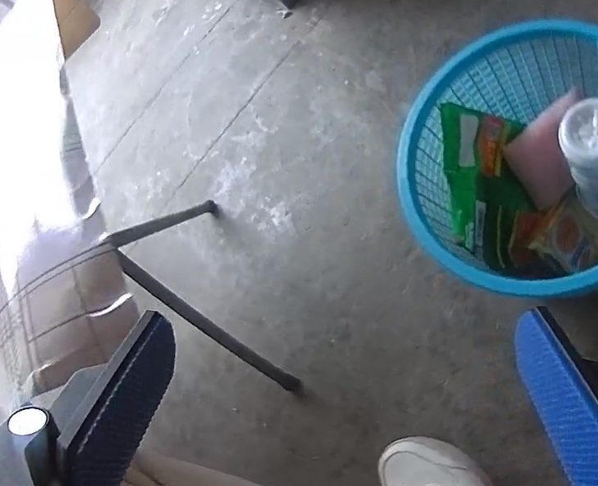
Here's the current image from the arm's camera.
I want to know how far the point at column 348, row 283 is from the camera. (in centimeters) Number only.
68

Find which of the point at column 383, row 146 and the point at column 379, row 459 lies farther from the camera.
point at column 383, row 146

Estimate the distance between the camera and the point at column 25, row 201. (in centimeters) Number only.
26

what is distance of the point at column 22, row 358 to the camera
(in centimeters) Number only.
20

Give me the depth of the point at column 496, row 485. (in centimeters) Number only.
49

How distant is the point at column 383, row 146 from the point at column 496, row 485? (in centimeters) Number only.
49

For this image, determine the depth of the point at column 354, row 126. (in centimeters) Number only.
76

